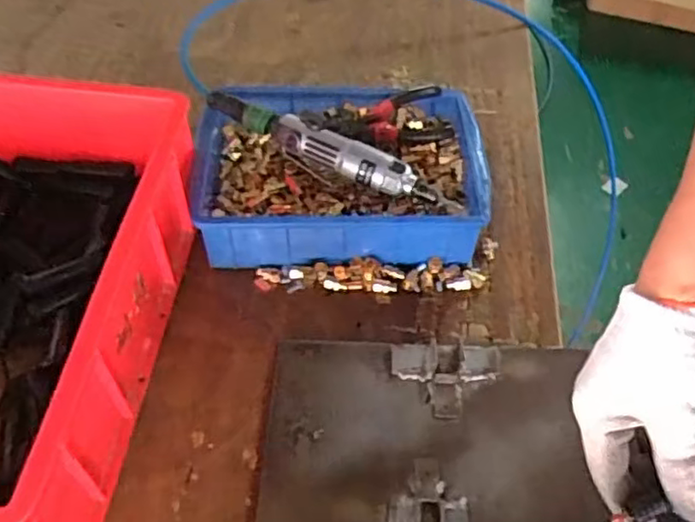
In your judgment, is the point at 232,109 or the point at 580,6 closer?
the point at 232,109

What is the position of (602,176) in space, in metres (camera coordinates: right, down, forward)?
(0.701, -0.232, 1.790)

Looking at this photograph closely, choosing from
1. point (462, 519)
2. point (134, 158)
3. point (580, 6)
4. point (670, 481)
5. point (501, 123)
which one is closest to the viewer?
point (670, 481)

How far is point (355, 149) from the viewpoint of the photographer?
0.670m

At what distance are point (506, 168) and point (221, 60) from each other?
41.3 cm

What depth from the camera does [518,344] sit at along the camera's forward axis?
0.651m

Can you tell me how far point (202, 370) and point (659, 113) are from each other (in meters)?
1.706

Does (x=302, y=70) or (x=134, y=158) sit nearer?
(x=134, y=158)

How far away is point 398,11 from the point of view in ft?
3.124

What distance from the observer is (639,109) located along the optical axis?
1.880 metres

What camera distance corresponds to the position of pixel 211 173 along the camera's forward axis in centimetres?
72.2

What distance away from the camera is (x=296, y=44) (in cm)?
93.4

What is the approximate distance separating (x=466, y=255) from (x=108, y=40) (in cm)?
61.8

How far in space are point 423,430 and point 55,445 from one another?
0.286 metres

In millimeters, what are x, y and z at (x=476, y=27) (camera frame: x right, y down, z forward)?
(188, -340, 951)

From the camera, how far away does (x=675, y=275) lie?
1.323 feet

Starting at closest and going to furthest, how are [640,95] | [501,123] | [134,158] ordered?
[134,158] → [501,123] → [640,95]

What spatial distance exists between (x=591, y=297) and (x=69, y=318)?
1215mm

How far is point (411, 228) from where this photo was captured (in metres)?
0.645

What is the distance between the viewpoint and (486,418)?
588mm

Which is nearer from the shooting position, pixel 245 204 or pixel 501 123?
pixel 245 204

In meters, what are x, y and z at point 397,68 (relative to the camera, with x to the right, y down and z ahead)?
(0.068, -0.266, 0.906)

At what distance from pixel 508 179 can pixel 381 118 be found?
18.0cm
